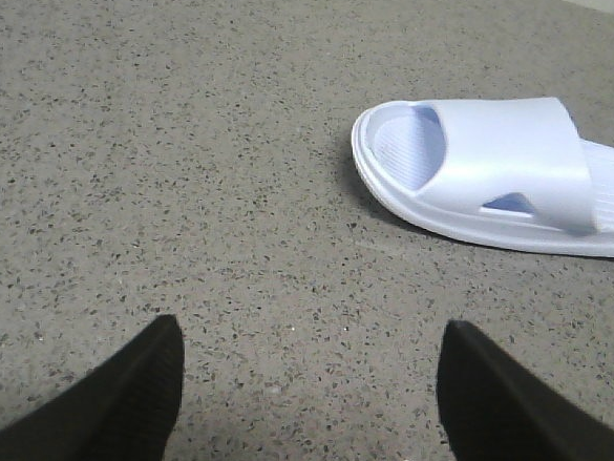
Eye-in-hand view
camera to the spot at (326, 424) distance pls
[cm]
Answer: It's 22.6 cm away.
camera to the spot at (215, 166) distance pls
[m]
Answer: I'd estimate 0.291 m.
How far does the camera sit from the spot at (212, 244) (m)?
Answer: Its depth is about 0.262 m.
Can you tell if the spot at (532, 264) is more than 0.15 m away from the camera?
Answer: Yes
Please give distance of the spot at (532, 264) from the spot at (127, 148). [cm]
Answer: It comes to 24.2 cm.
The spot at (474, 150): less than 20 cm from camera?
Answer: No
